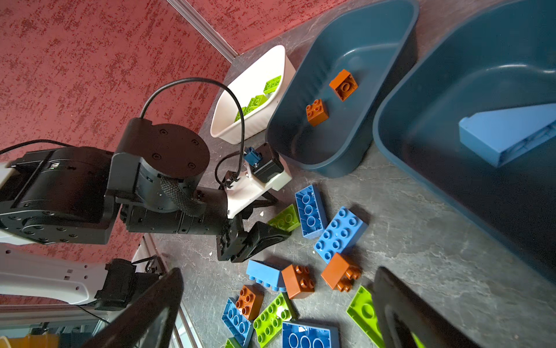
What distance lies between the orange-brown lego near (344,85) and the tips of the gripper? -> 12.2 inches
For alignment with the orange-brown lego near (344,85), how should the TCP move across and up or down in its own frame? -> right 4.7 inches; up 2.3 inches
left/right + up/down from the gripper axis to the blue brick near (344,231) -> right 3.4 inches; down 3.1 inches
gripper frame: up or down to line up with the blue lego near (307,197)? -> down
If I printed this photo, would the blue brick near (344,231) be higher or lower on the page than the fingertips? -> higher
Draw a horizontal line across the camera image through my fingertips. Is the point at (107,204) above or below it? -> above
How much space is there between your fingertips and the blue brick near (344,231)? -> 6.4 inches
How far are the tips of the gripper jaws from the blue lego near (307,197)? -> 8.0 inches
